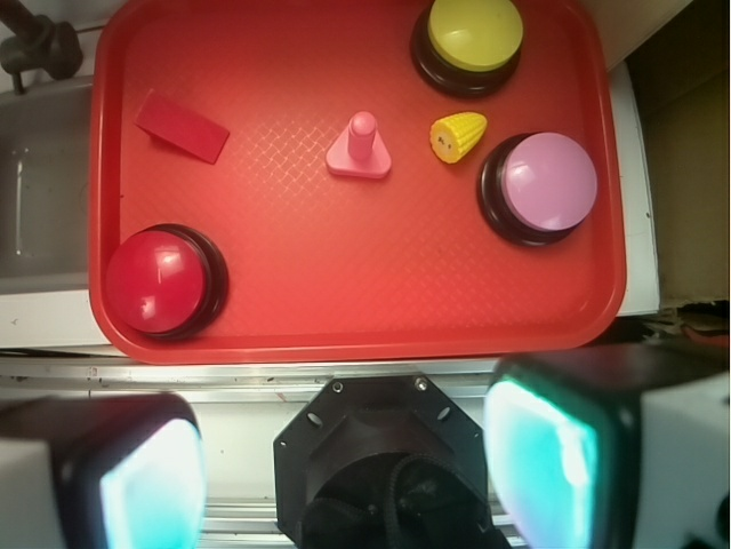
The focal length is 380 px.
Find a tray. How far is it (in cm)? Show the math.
Pixel: (344, 287)
Endpoints: (90, 182), (618, 182)
Apparent size = 618 - 90 = 528 px
True size ≈ 41.4 cm
Distance from the camera = focal length * true size / apparent size = 380 * 41.4 / 528 = 29.8 cm
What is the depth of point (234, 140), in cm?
29.6
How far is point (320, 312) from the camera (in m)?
0.292
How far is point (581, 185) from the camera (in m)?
0.267
